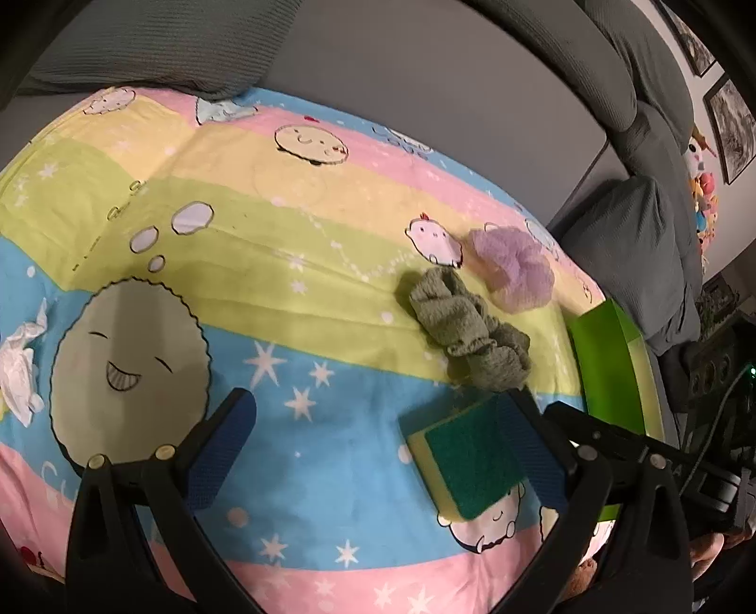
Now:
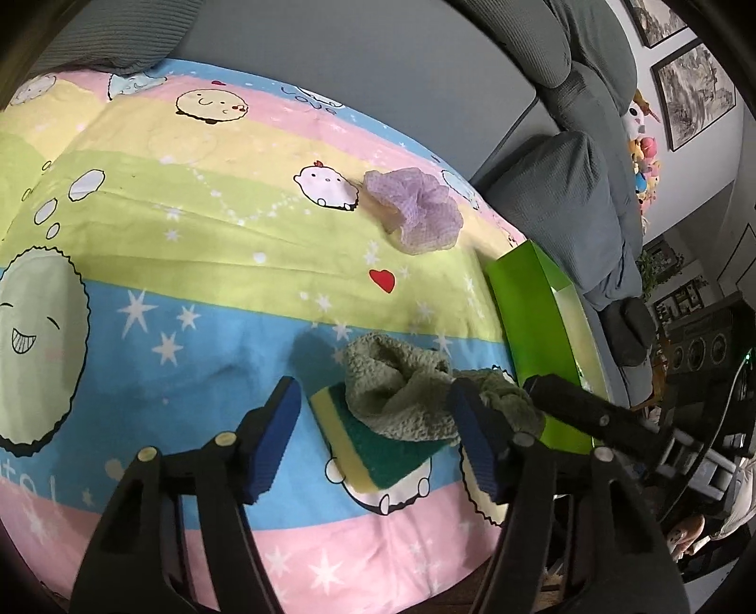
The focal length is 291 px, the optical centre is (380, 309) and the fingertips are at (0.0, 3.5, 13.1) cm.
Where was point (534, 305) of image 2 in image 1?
[610, 360]
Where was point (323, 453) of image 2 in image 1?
[428, 496]
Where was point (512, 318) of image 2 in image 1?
[590, 372]
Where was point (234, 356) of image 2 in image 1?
[365, 413]
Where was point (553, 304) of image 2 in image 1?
[628, 360]
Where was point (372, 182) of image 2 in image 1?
[479, 242]
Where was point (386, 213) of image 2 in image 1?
[488, 271]
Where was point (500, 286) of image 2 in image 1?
[581, 341]
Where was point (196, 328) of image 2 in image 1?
[330, 386]
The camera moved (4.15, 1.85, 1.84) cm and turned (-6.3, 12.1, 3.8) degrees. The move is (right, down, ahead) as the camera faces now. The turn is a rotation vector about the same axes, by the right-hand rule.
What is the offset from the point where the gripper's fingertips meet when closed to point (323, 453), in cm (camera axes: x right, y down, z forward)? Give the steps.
In image 1: (428, 496)
Lens distortion: too large to triangulate
Depth ≈ 14.7 cm
Right of the camera ≈ -3.2 cm
Down from the camera ≈ 8.1 cm
Offset = (right, down, depth) - fingertips = (-3.2, 8.1, 14.7) - (0.0, 3.5, 13.1) = (-3.2, 4.6, 1.6) cm
Would the fingertips close on that exact spot? no
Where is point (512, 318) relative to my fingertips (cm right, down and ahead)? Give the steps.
In image 1: (590, 372)
Lens distortion: too large to triangulate
Depth ≈ 31.2 cm
Right of the camera ≈ 15.4 cm
Down from the camera ≈ 1.0 cm
Offset = (right, down, depth) - fingertips = (15.4, 1.0, 31.2) - (0.0, 3.5, 13.1) = (15.4, -2.5, 18.1) cm
Would the fingertips close on that exact spot? no
